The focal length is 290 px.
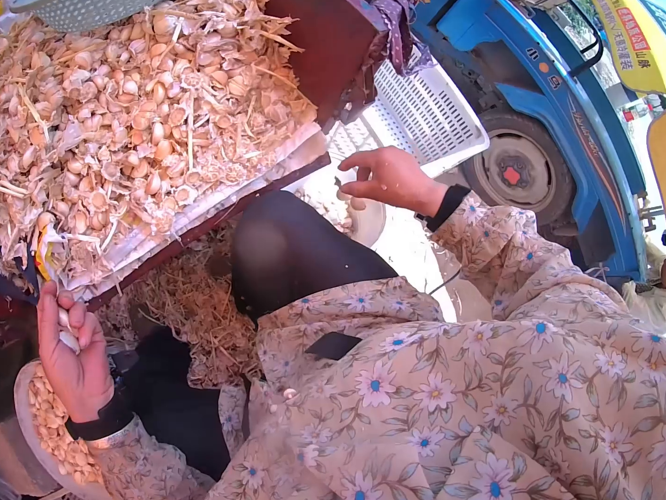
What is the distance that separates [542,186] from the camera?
80.4 cm

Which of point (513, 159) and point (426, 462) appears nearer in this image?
point (426, 462)

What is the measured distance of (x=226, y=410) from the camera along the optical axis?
1.030 feet

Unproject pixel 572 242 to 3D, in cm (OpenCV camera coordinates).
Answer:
(134.1, -6.7, 119.6)

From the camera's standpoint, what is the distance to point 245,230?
1.240 feet

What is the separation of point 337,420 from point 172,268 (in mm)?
639

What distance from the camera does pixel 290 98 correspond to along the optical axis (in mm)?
365

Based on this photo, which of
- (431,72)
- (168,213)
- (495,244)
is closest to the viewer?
(495,244)

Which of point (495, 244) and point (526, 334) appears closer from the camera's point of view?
point (526, 334)

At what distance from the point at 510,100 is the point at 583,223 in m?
0.49

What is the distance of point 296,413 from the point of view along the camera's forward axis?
0.20 m

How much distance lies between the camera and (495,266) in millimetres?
285

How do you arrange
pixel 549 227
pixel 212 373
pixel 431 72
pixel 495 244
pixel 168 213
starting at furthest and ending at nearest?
pixel 549 227 → pixel 431 72 → pixel 212 373 → pixel 168 213 → pixel 495 244

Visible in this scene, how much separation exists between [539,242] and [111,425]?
0.47 metres

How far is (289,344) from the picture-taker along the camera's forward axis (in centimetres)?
35.8

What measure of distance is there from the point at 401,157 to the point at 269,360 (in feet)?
1.04

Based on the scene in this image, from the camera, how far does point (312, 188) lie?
2.356 ft

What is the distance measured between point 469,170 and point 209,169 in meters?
0.97

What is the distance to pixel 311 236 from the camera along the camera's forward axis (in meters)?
0.35

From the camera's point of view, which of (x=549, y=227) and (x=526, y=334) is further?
(x=549, y=227)

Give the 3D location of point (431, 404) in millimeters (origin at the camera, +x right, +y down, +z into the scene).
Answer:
(63, 96, 155)

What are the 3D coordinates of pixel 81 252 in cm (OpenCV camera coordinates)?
(-31.7, -0.3, 26.1)

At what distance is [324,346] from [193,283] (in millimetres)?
494
